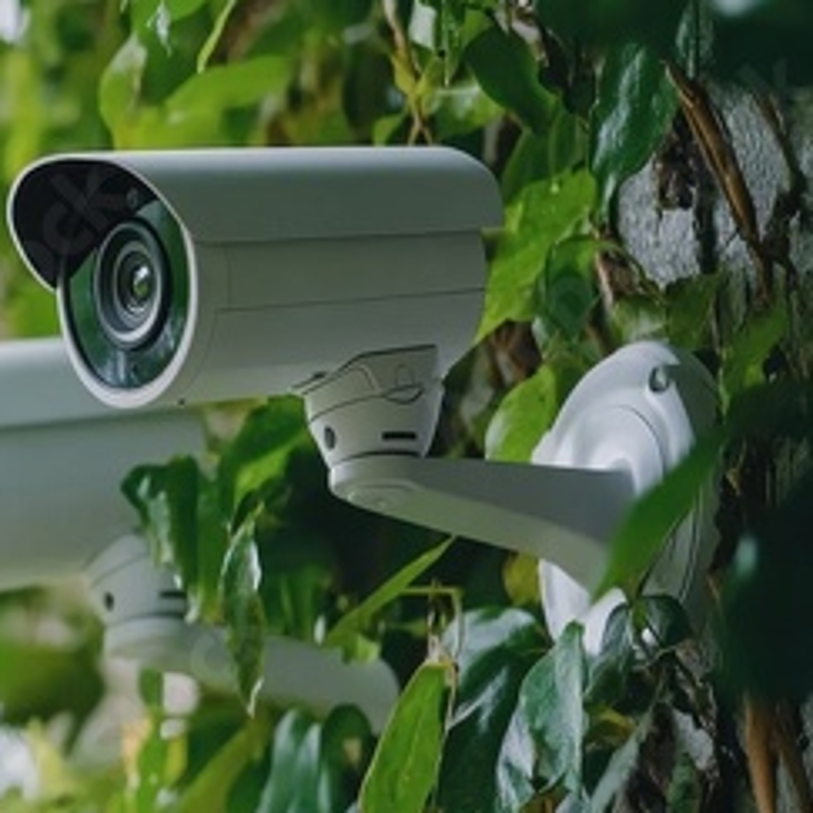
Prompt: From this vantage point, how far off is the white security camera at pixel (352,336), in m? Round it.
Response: roughly 1.05 m

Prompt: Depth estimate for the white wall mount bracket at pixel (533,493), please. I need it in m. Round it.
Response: roughly 1.09 m

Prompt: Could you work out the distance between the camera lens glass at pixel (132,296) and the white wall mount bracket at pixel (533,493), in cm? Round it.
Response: roughly 13 cm

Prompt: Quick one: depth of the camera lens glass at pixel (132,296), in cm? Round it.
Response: roughly 107 cm

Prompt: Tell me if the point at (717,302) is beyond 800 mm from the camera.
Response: yes

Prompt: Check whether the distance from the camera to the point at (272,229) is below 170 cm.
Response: yes

